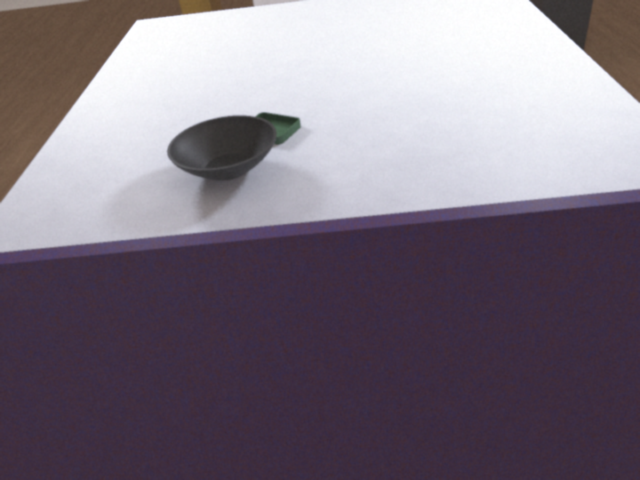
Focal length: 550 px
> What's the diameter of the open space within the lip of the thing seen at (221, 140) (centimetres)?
18
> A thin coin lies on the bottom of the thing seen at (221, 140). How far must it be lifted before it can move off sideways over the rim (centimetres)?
5
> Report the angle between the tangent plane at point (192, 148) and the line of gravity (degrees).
45
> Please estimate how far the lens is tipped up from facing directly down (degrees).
51
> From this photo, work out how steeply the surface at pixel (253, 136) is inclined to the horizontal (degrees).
44
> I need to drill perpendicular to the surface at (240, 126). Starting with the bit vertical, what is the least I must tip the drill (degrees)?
51
